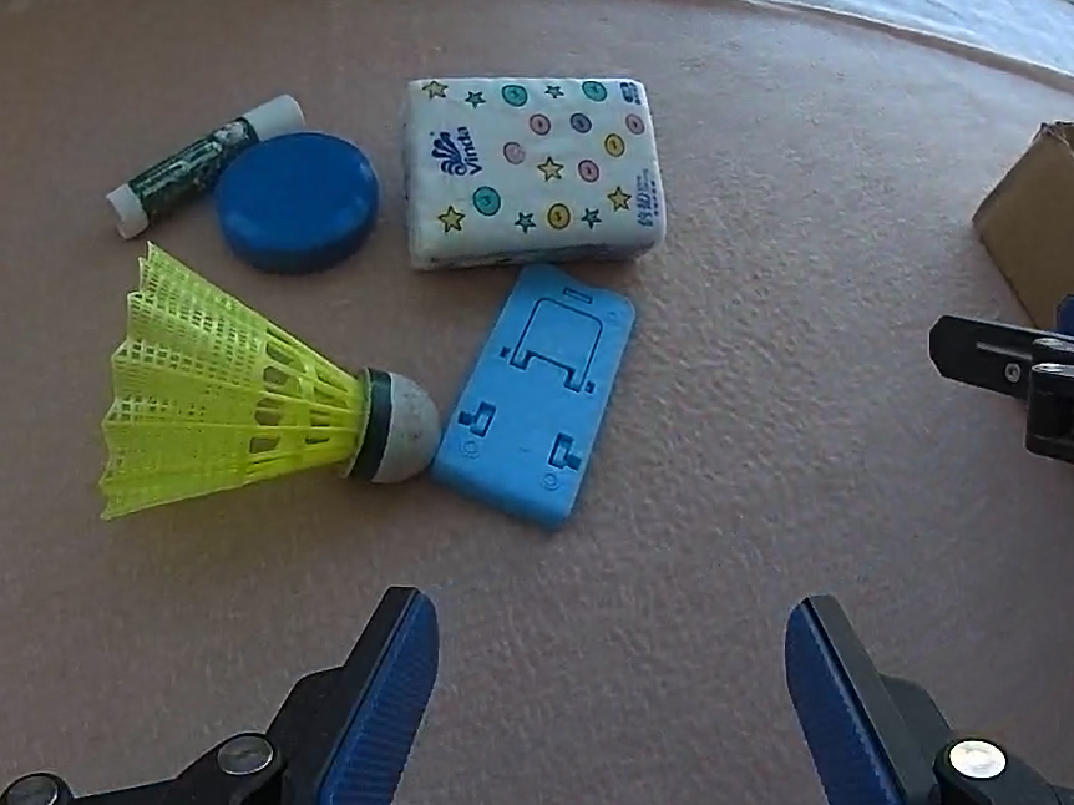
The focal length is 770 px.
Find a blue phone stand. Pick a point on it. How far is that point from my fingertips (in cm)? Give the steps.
Where the fingertips would meet: pixel (611, 603), depth ≈ 13.1 cm
Blue phone stand: pixel (541, 401), depth ≈ 20.3 cm
Ahead = object depth − fingertip depth = 20.3 − 13.1 = 7.2 cm
Right of the fingertips ≈ -1.9 cm
Down from the fingertips ≈ -3.5 cm
Straight-line distance = √(ahead² + right² + down²) = √(7.2² + (-1.9)² + (-3.5)²) = 8.2 cm
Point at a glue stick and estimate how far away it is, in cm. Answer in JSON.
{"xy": [204, 165], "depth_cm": 20.2}
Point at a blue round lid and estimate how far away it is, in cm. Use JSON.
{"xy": [298, 202], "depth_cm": 20.5}
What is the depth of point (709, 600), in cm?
19.6
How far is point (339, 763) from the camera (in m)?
0.074
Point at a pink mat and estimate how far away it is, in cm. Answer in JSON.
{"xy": [734, 152], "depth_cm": 29.1}
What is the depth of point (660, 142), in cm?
28.1
